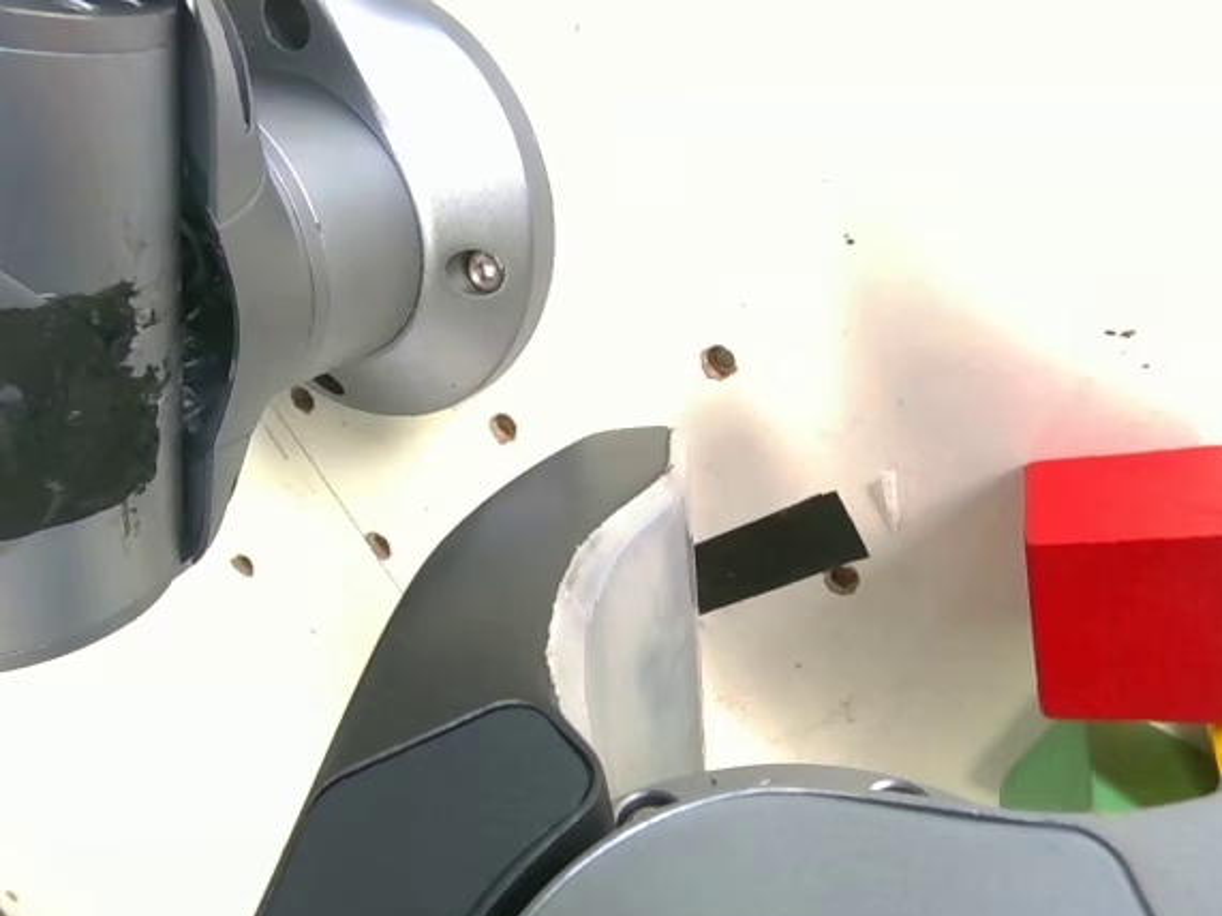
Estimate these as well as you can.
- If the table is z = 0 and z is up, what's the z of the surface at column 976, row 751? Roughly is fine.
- 0 inches
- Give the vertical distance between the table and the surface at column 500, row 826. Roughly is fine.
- 6 inches
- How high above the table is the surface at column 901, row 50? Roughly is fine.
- 0 inches
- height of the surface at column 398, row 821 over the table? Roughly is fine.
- 6 inches
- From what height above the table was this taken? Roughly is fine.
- 7 inches
